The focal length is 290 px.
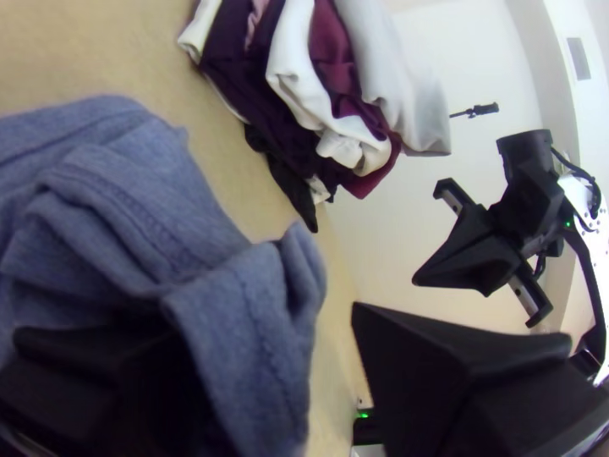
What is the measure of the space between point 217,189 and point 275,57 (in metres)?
0.11

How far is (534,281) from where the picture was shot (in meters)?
0.19

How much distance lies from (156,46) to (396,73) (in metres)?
0.20

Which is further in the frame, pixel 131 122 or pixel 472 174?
pixel 472 174

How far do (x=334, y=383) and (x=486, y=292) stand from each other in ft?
0.67

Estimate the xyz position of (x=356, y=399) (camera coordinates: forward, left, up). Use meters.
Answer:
(0.372, -0.079, -0.251)

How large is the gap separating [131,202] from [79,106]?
0.07 meters

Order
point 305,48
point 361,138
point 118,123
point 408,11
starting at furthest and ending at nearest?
1. point 408,11
2. point 361,138
3. point 305,48
4. point 118,123

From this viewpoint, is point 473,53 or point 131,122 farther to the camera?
point 473,53

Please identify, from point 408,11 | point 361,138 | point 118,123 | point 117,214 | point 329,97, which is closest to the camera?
point 117,214

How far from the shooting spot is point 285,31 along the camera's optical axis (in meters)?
0.20

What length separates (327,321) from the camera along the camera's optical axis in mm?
347

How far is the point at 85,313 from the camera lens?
0.251ft

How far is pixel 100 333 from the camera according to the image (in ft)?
0.16

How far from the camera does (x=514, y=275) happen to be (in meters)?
0.20

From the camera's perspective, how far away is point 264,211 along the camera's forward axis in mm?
271

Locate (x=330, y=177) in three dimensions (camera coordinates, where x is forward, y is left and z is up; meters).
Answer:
(0.387, -0.035, 0.069)

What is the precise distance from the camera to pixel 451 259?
19.7 centimetres

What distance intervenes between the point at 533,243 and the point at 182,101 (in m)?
0.31

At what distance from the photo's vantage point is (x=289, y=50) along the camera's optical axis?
0.20m

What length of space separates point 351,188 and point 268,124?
0.609ft

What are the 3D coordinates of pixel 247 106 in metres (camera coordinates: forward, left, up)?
(0.242, 0.050, 0.110)

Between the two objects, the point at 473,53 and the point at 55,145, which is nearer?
the point at 55,145
